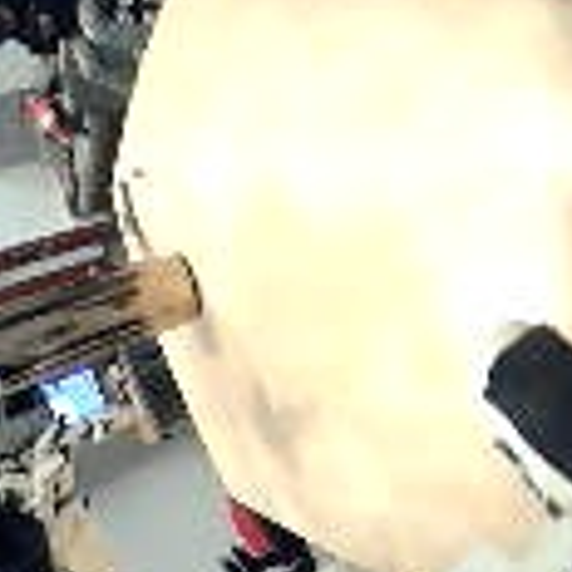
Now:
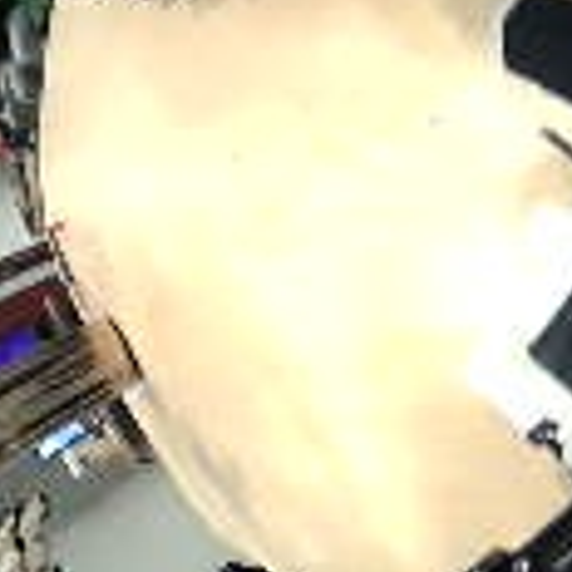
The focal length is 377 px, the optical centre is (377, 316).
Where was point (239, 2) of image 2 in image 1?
out of view
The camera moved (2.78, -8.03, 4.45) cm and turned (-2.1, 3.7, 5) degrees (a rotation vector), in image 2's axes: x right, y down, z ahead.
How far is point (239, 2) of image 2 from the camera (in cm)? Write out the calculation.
Same point in image 1: out of view, so can't triangulate
Estimated depth ≈ 10.8 cm
